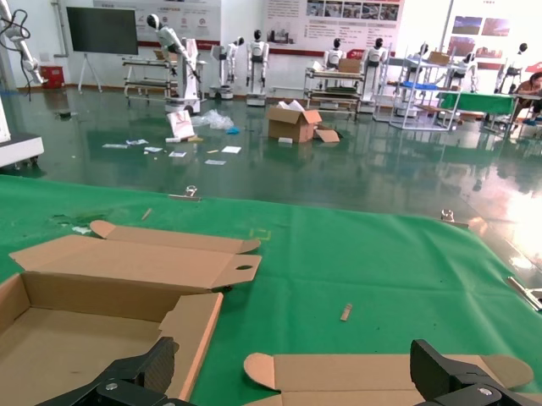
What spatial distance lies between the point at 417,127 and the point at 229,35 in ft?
11.696

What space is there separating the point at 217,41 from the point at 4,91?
3.766m

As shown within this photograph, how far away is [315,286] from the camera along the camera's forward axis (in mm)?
504

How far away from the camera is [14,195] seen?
0.712 metres

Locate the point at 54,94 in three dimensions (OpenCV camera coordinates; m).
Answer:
(-3.944, -2.008, 5.931)

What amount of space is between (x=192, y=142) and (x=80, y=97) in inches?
127.78

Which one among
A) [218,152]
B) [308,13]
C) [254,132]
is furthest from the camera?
[308,13]

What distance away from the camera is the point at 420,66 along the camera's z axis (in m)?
4.805

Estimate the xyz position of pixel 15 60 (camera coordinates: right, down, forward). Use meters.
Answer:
(-4.050, -2.284, 5.169)

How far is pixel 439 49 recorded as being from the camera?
17.266ft

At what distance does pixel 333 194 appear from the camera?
9.476 feet

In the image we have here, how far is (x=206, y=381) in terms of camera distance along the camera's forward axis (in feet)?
1.110

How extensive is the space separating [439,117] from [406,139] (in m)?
1.385

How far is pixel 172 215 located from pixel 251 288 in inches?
11.03

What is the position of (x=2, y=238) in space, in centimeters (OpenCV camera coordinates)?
(-45.5, 5.7, 55.2)

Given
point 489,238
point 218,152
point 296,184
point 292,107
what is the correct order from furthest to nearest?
point 292,107, point 218,152, point 296,184, point 489,238

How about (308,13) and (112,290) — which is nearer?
(112,290)

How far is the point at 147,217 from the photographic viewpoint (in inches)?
26.29

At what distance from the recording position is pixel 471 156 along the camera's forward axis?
411.8cm

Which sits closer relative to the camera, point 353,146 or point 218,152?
point 218,152

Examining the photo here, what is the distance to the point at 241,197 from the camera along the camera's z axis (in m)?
2.696

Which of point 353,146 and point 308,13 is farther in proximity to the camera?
point 308,13

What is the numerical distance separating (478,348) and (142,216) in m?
0.602
